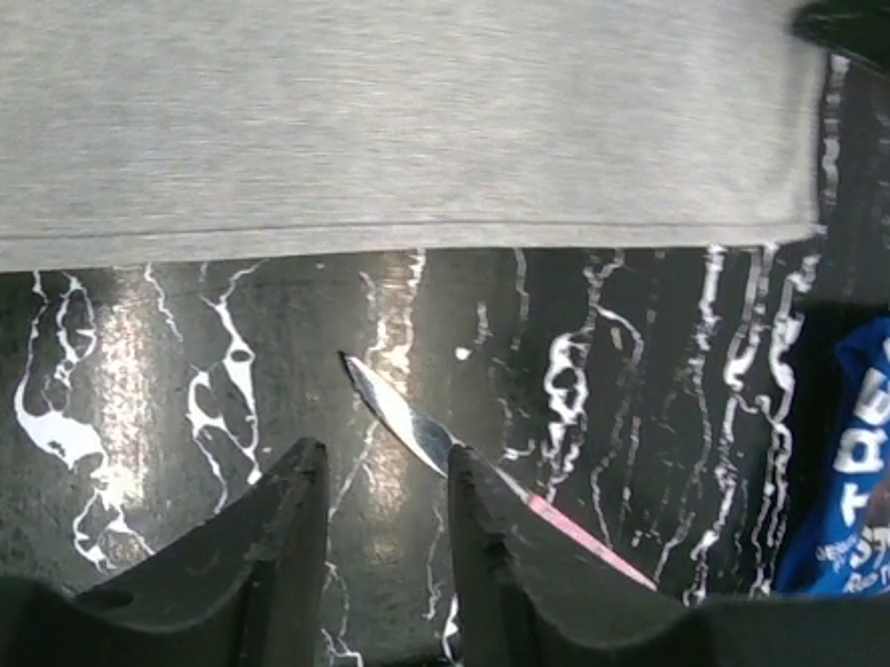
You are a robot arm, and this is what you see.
The distance from the camera to the cloth at (27, 69) comes out to 8.9 in.
The lateral shift required before the jaws line up with the cloth at (27, 69) is 4.3 in left.
